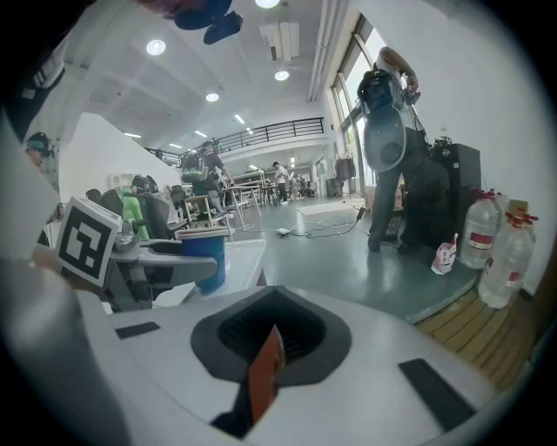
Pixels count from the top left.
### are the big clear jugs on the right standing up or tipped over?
They're standing upright on the floor.

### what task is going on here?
Unclear, no obvious manipulation in view

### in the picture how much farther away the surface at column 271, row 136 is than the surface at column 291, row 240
Around 3.82 m

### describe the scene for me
It's a wide fisheye view of a large, bright indoor space with white walls, a grey-green floor and a railed upper level at the back. A cluttered work area with a blue container and a black-and-white square marker is on the left, while a person stands on the right near some large clear jugs. More people and tables are visible further back.

